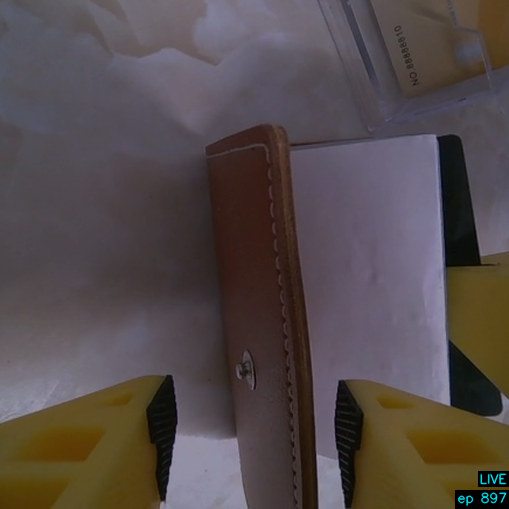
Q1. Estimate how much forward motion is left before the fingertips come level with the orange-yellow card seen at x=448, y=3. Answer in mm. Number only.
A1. 122

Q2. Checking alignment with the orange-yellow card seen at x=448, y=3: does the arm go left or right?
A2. right

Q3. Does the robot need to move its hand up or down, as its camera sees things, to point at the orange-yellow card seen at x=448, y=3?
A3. up

